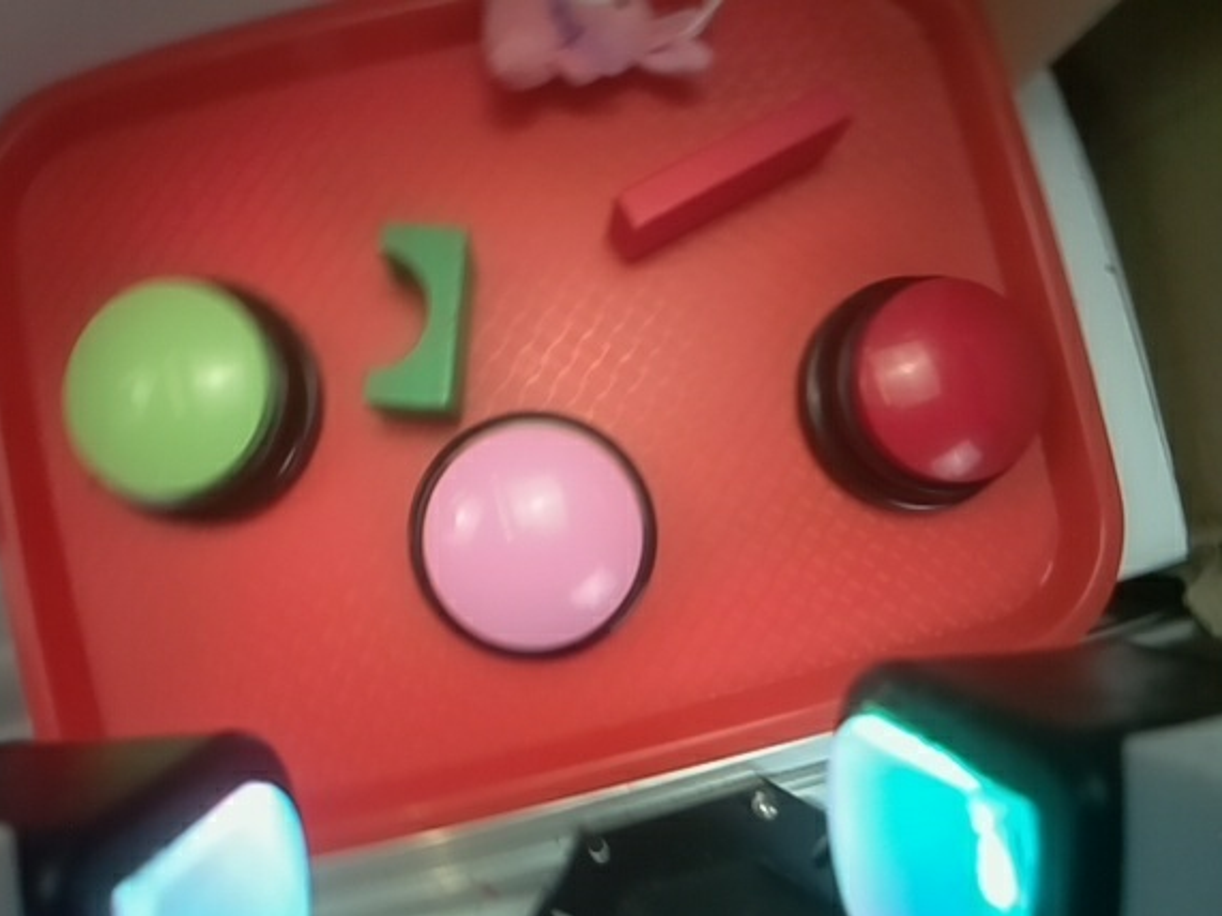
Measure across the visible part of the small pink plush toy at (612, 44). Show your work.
Physical span ~ 7.9 cm
Endpoints: (484, 44), (703, 44)
Span in the image = 703 - 484 = 219 px
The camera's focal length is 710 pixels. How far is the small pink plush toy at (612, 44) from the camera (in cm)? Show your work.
Distance from the camera = focal length * physical span / span in the image = 710 * 7.9 / 219 = 25.6 cm
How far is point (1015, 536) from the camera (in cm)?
26.7
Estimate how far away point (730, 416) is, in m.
0.262
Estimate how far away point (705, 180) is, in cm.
23.7
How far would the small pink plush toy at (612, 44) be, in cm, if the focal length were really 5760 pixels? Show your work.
Distance from the camera = focal length * physical span / span in the image = 5760 * 7.9 / 219 = 207.8 cm
